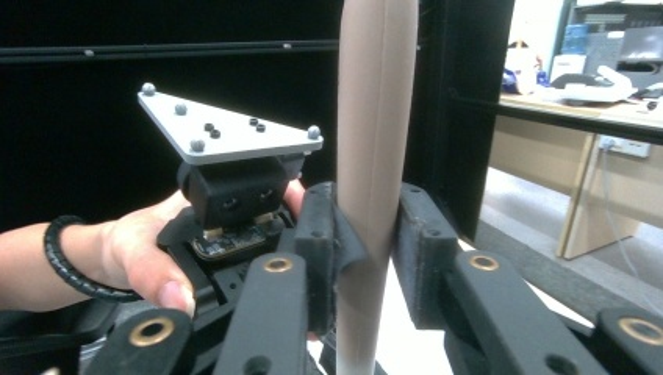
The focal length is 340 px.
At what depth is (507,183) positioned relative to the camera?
2.578 metres

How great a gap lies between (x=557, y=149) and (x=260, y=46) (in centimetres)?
142.7

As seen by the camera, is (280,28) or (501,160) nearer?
(280,28)

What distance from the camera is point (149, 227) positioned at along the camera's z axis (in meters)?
0.189

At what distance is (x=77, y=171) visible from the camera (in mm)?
1036

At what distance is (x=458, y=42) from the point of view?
1373 millimetres

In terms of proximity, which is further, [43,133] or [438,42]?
[438,42]

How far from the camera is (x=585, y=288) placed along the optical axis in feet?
4.861

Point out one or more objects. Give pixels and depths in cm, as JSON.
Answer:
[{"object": "tan shaft", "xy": [376, 157], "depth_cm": 8.6}]

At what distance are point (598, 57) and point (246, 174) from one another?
17.733 feet

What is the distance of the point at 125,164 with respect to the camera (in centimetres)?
109.4

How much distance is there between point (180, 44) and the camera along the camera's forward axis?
42.77 inches

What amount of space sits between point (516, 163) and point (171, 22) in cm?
173.0

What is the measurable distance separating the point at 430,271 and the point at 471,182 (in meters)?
1.536

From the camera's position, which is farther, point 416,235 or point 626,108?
point 626,108

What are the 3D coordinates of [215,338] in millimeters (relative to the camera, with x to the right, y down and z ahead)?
(-22, 28, 63)

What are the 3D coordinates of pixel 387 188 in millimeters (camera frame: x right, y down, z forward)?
(15, 0, 89)

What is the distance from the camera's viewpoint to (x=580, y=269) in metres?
1.601
